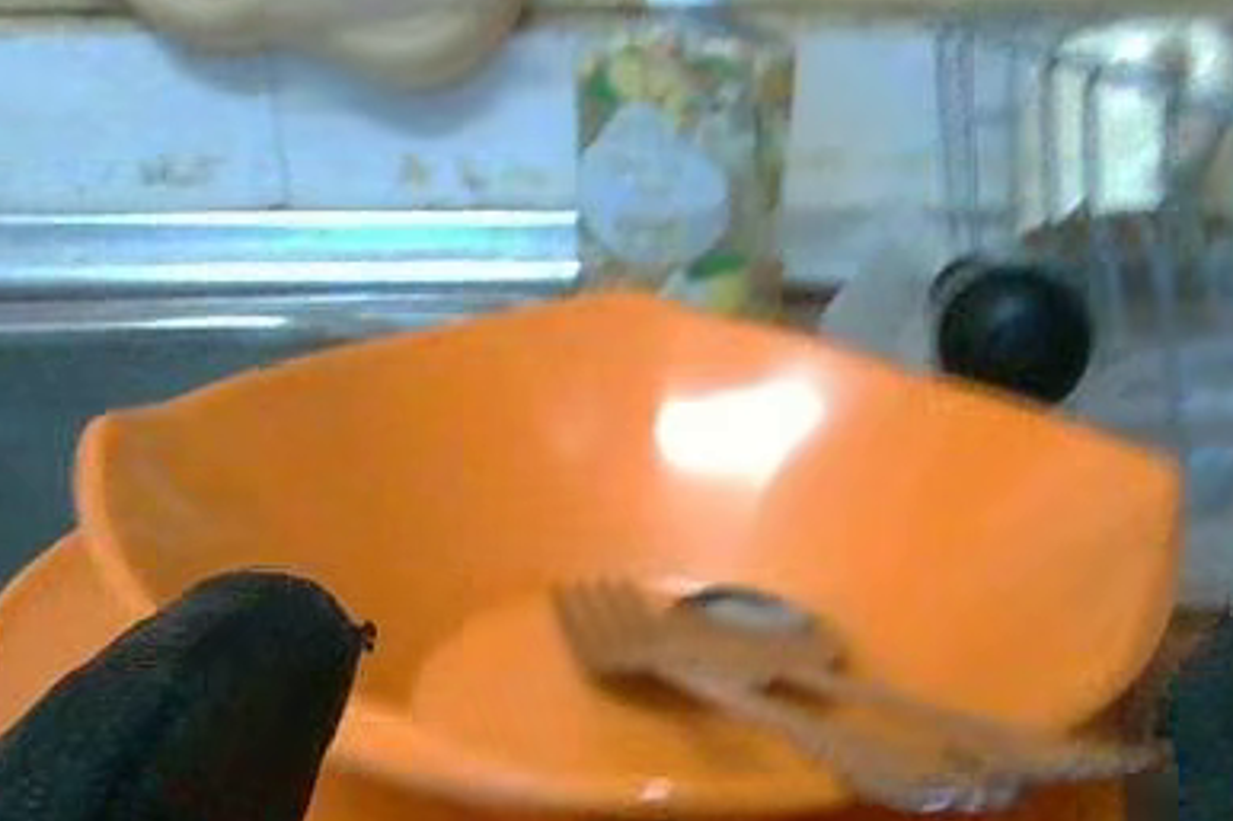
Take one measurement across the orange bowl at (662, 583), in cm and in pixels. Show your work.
Real size ≈ 18.5 cm
Endpoints: (80, 444), (1118, 692)
Size in the image = √((1118 − 80)² + (692 − 444)²) = 1067 px
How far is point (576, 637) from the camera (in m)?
0.288
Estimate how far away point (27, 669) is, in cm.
26.1
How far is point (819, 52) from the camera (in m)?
0.570
